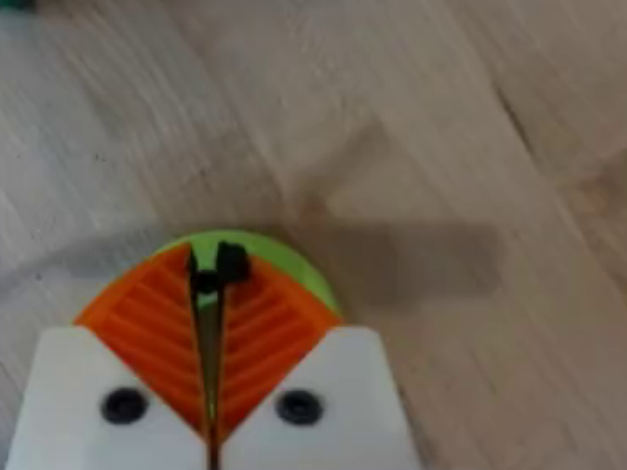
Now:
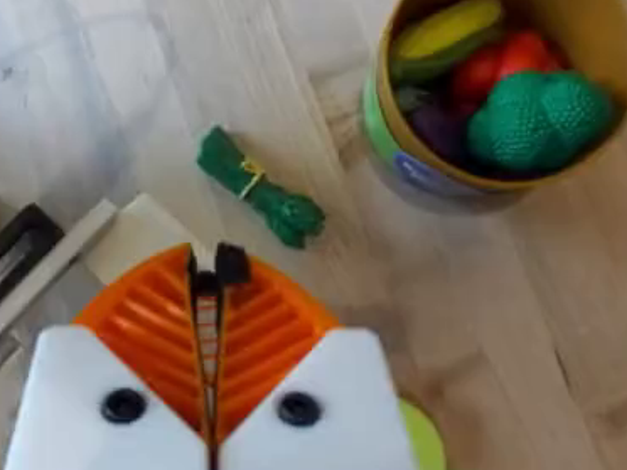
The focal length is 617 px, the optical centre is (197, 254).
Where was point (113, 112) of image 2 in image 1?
out of view
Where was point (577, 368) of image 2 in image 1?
[537, 114]
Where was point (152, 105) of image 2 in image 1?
out of view
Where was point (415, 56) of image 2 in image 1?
out of view
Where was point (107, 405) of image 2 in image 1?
on the gripper
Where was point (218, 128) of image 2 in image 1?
out of view
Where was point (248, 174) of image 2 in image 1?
out of view
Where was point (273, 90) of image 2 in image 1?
out of view
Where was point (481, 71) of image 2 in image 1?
out of view
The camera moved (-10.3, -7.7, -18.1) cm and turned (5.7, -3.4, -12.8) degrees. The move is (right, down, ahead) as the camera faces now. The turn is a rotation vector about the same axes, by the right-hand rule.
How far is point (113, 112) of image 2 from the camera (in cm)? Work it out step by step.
In image 1: out of view, so can't triangulate
Estimated depth ≈ 45.4 cm
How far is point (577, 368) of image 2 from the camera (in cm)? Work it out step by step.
In image 1: (537, 114)
Lens distortion: small
With the camera's turn undone = (537, 114) rotated by (-5.7, 3.4, 12.8) degrees = (598, 257)
Disparity in y = 257 - 368 = -111 px
Pixels from centre = 257 - 254 = 3 px
Depth = (focal length × move down - pixels from centre × move ahead) / disparity = (617 × (-7.7) - 3 × (-18.1)) / (-111) = (-4750.9 - (-54.3)) / (-111) = -4696.6 / (-111) = 42.3 cm
